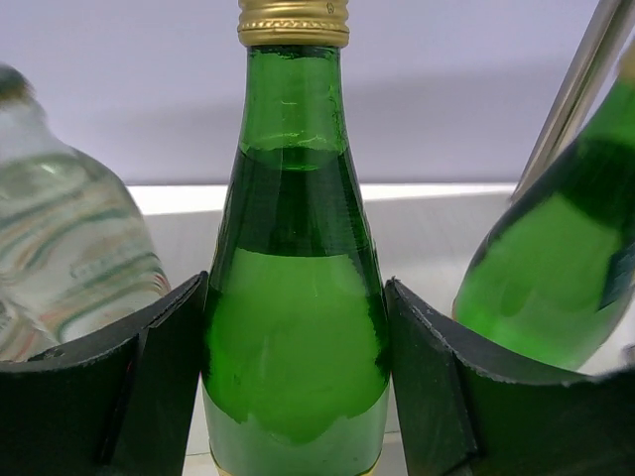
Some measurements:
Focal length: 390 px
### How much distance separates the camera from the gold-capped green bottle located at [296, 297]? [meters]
0.105 meters.

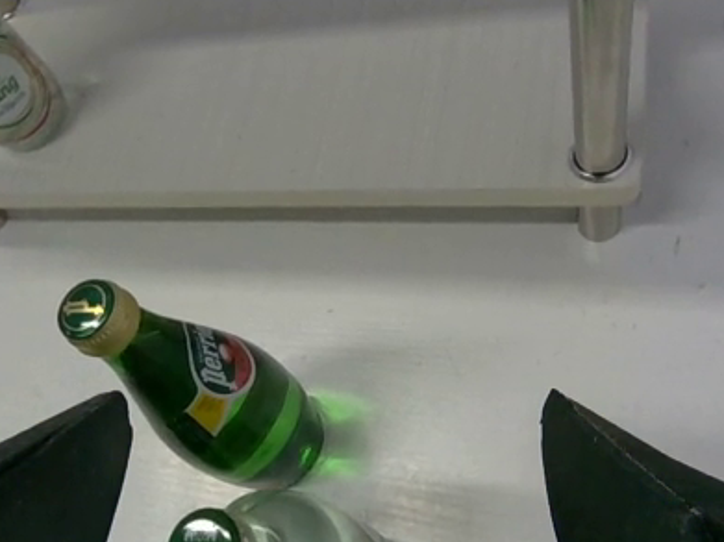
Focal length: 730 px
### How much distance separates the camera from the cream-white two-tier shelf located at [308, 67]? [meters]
0.464 meters.

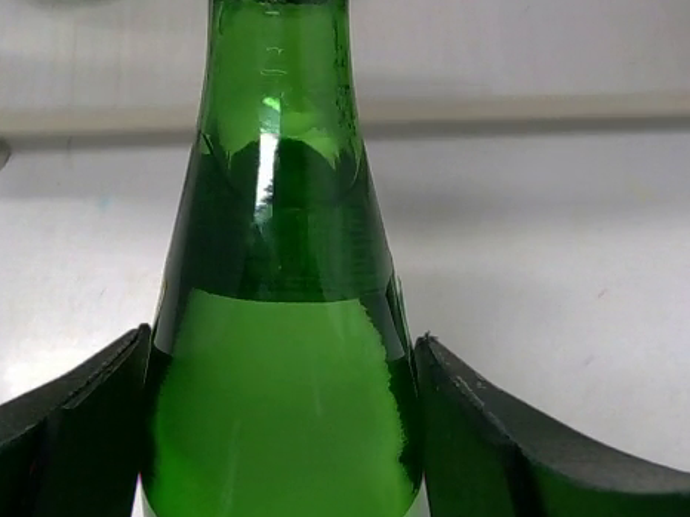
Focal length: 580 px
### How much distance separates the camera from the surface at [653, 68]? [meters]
0.249 meters.

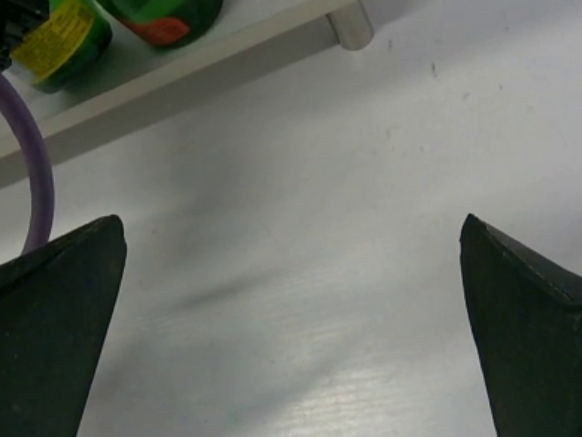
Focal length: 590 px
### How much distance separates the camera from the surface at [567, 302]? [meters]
0.090 meters.

